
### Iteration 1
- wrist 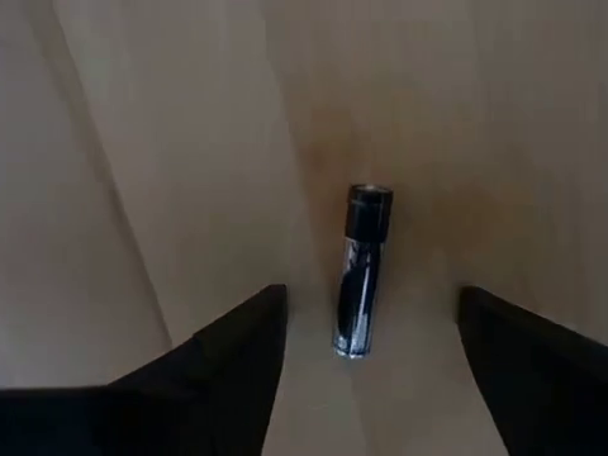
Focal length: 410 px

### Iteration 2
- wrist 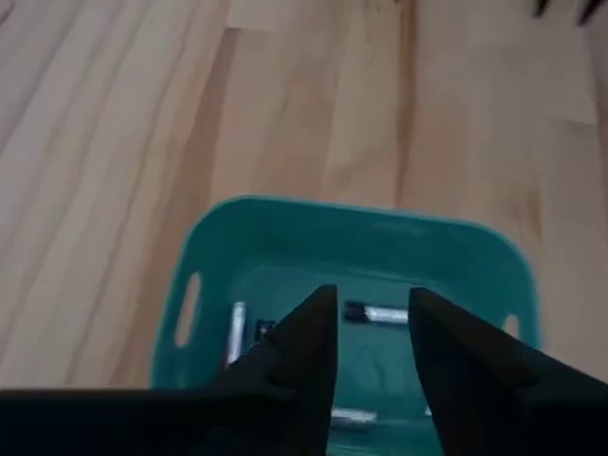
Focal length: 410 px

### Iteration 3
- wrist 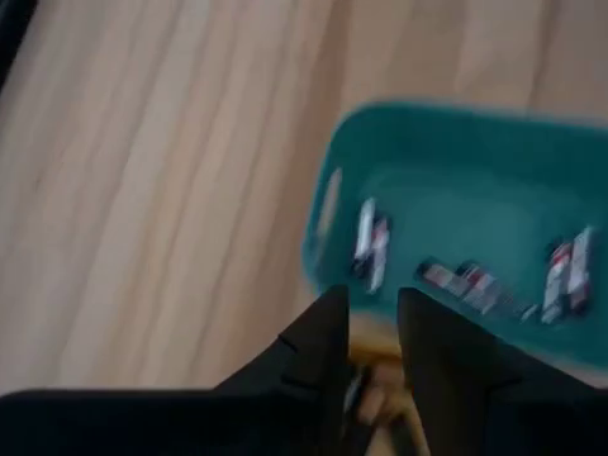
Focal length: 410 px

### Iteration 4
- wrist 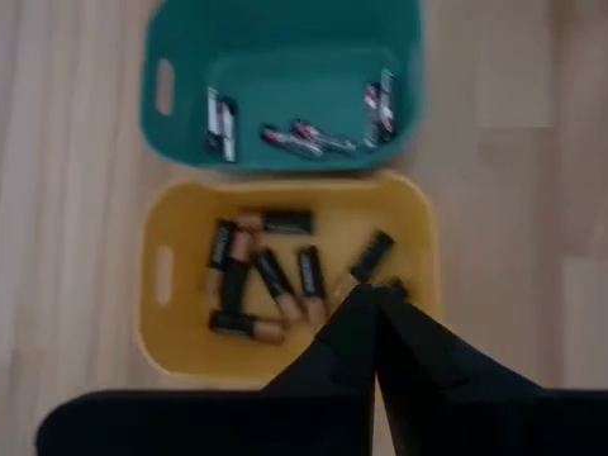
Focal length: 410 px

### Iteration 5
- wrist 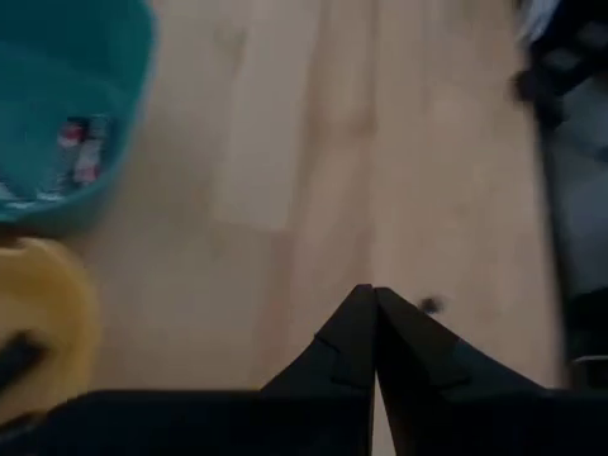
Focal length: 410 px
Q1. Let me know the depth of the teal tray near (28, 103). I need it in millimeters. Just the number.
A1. 195

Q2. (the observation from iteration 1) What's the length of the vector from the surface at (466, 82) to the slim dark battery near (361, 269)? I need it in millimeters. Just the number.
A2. 50

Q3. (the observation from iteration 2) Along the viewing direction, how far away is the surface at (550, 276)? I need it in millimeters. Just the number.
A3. 229

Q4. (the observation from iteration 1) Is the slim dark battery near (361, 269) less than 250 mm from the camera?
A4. Yes.

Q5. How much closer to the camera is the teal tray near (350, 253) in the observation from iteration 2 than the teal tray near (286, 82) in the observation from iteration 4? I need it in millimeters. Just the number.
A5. 54

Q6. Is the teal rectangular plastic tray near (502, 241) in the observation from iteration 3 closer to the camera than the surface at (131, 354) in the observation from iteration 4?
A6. Yes.

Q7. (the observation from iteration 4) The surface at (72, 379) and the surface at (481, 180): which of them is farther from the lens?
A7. surface at (72, 379)

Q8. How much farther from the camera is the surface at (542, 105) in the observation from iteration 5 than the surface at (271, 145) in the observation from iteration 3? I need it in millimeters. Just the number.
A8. 65

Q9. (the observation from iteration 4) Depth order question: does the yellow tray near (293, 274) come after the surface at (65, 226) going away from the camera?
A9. No.

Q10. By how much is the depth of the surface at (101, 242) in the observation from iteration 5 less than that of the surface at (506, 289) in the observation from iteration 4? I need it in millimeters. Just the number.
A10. 42

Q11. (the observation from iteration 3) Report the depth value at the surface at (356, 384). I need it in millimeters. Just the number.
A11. 213

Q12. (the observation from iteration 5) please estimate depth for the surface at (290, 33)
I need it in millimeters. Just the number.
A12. 265

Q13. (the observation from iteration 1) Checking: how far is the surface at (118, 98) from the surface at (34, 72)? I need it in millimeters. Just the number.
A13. 20

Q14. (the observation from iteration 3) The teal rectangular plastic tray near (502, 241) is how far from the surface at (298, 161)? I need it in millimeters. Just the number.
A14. 132

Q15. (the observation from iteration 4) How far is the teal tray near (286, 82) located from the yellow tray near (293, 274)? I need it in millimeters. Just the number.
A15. 127

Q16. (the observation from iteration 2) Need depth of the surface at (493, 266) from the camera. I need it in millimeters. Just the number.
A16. 188

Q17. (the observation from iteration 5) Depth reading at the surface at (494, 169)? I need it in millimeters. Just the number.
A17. 292

